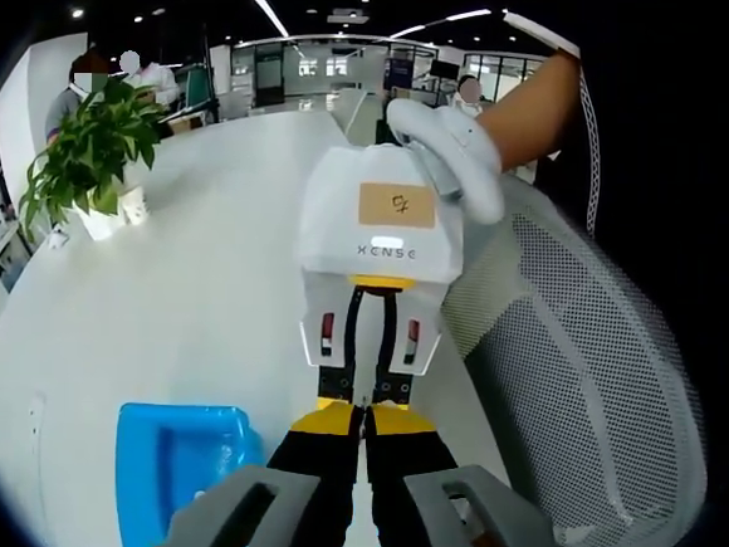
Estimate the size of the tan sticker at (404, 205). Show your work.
True size ≈ 2.5 cm
Endpoints: (360, 203), (434, 207)
Size in pixels = sqrt((434 - 360)^2 + (207 - 203)^2) = 74 px
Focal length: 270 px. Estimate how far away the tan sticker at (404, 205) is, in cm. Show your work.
Depth = focal length * true size / size in pixels = 270 * 2.5 / 74 = 9.1 cm
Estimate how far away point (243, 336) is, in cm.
25.4
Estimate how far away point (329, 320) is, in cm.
15.7
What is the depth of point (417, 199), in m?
0.086
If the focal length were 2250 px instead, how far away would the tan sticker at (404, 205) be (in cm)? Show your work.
Depth = focal length * true size / size in pixels = 2250 * 2.5 / 74 = 76.0 cm
